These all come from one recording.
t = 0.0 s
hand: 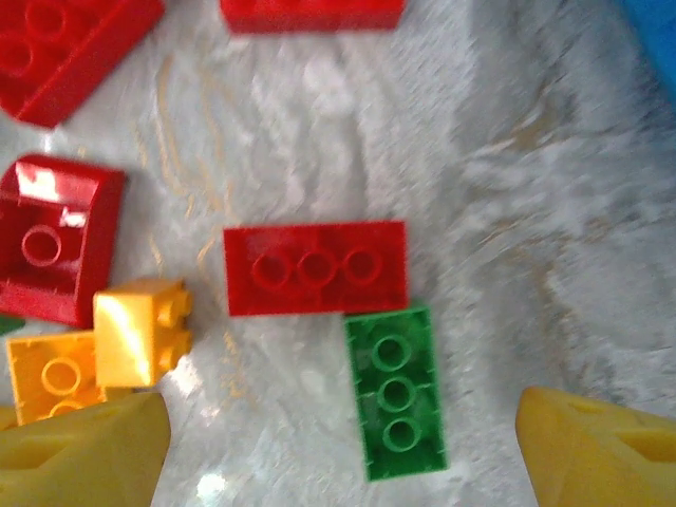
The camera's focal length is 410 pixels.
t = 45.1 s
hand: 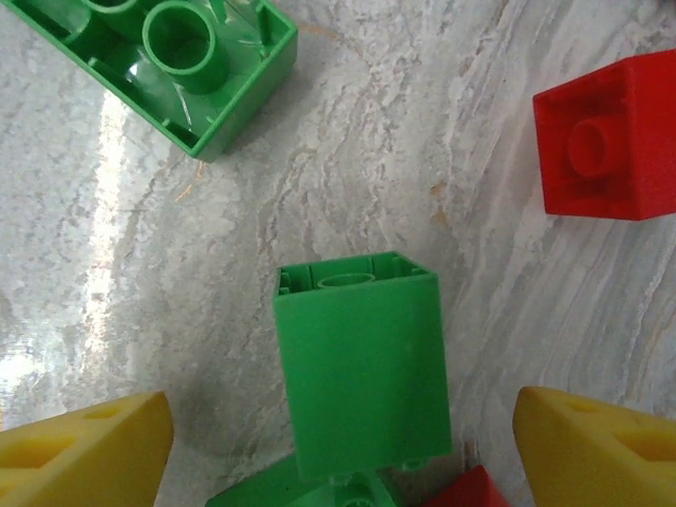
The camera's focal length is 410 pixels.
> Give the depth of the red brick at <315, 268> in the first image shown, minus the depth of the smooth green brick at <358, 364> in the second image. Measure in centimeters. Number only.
7.1
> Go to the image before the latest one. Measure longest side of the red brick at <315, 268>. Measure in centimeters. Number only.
6.4
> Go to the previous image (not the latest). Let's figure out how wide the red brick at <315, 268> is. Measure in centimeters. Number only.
3.2
